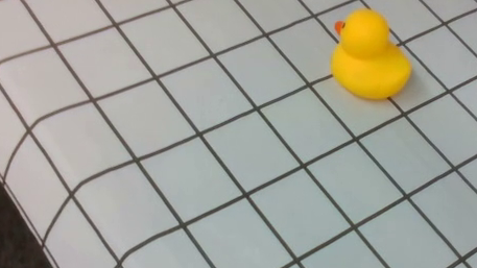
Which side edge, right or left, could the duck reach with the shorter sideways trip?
right
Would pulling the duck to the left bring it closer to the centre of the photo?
yes
